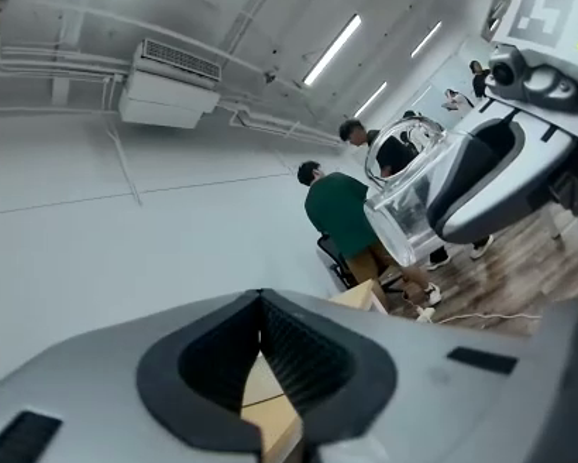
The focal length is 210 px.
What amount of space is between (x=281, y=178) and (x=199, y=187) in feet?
4.762

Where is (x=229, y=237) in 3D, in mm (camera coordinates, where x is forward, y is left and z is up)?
(1900, 540, -68)

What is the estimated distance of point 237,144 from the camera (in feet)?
9.176

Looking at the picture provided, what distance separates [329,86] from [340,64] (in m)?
0.598

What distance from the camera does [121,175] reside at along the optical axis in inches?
53.96

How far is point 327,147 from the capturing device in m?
5.354

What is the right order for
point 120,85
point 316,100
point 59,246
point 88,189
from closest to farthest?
point 59,246, point 88,189, point 120,85, point 316,100

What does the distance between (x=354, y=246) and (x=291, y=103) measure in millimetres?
3601

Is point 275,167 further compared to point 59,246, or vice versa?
point 275,167

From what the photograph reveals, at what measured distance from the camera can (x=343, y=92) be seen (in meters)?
4.775

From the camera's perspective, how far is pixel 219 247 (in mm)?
1768

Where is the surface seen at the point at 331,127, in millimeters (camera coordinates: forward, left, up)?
(5180, -1205, 2672)

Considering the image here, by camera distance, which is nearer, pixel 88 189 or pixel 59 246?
pixel 59 246

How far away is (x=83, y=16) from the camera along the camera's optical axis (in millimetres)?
586

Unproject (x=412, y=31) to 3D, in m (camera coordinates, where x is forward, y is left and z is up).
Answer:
(3.626, -3.377, 4.700)

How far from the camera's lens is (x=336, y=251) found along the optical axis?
267.4cm

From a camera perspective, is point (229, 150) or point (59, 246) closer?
point (59, 246)

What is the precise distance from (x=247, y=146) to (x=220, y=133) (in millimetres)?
463

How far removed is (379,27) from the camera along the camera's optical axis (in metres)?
3.217

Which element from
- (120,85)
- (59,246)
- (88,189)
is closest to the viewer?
(59,246)

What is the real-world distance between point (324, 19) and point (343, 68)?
1609 millimetres

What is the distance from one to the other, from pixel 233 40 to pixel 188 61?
2.518 feet

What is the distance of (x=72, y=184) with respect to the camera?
103.6 centimetres
